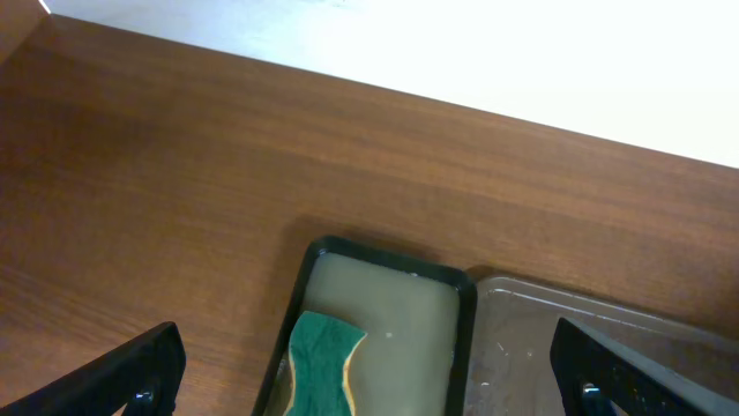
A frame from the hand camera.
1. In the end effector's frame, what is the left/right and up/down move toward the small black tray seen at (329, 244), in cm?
4.7cm to the left and 15.4cm down.
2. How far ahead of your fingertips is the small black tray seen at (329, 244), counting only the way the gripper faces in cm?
29.9cm.
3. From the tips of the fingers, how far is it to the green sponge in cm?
29.5cm.
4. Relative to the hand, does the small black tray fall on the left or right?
Left.
